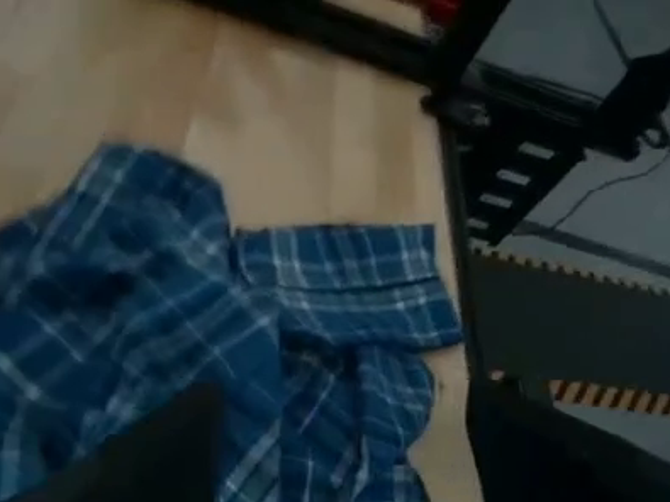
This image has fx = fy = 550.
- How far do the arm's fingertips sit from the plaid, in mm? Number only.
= 249
